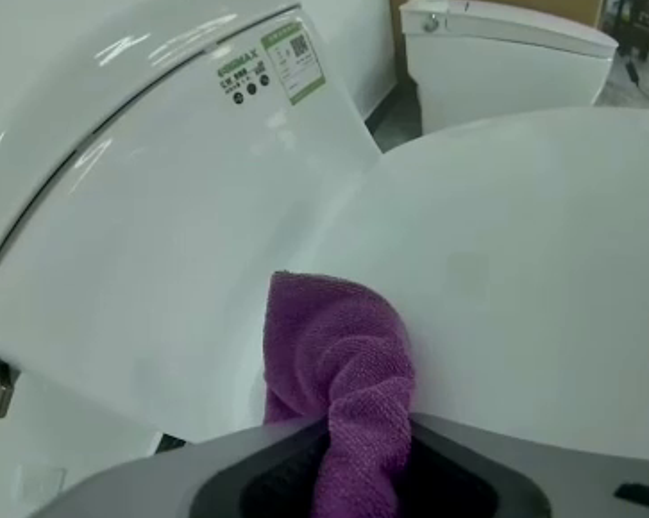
Q1. Depth to the purple cloth near (x=342, y=363), please.
A1. 10.3 cm.

Q2. Give me the depth of the spot at pixel (x=349, y=65).
A2. 80.8 cm.

Q3. closer to camera: the spot at pixel (x=288, y=242) or the spot at pixel (x=138, y=384)?
A3. The spot at pixel (x=138, y=384).

Q4. Tell me how far into the scene the spot at pixel (x=140, y=258) sits, measured from the camera.
A4. 16.5 cm.

Q5. Which object lies further away from the lens, the spot at pixel (x=279, y=486) or the spot at pixel (x=145, y=308)?
A5. The spot at pixel (x=145, y=308).

